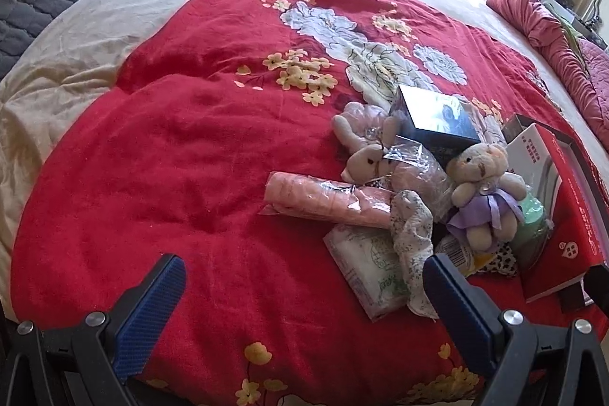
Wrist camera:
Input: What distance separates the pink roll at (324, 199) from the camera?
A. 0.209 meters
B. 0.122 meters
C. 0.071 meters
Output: A. 0.209 meters
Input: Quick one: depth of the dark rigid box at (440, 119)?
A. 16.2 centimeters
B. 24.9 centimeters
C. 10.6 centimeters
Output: B. 24.9 centimeters
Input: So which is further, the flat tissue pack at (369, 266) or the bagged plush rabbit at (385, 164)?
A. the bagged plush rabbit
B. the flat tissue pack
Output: A. the bagged plush rabbit
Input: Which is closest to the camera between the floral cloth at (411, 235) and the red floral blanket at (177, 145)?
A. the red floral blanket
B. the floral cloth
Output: B. the floral cloth
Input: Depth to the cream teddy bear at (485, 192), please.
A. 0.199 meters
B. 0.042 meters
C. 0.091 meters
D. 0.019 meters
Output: A. 0.199 meters
